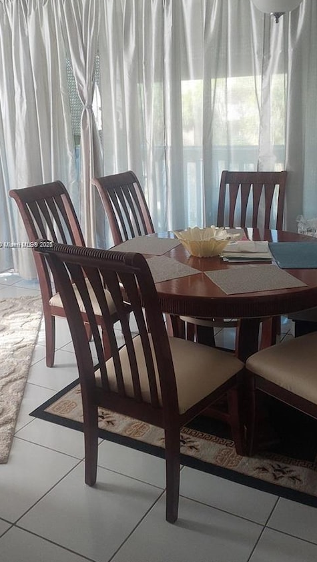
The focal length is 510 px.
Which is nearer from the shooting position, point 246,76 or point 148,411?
point 148,411

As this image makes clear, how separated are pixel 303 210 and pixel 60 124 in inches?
81.8

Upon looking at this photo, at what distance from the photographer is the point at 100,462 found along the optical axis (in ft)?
7.00

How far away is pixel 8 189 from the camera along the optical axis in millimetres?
4480

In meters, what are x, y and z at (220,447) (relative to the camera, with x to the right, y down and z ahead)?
(0.26, 0.69, 2.17)

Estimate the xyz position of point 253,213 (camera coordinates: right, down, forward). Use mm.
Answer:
(597, -429, 3149)

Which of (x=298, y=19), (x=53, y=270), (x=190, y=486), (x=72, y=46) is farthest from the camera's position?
(x=72, y=46)

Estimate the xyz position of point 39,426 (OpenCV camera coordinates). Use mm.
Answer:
(-540, 656, 2379)

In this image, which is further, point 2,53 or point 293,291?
point 2,53

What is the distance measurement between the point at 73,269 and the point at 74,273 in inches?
0.7

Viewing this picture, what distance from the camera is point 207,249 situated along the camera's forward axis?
2233 mm

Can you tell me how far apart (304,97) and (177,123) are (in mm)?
884

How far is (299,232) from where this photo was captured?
313 cm

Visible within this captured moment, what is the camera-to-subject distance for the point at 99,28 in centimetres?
361

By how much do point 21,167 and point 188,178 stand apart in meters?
1.52

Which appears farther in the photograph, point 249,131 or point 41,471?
point 249,131

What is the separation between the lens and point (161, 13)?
3332 mm

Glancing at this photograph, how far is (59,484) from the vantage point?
6.61ft

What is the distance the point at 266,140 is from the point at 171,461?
222 cm

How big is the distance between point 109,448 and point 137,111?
2391mm

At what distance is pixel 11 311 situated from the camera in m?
3.77

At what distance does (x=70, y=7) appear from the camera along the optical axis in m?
3.69

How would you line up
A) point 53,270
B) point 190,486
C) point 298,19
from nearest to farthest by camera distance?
point 53,270, point 190,486, point 298,19
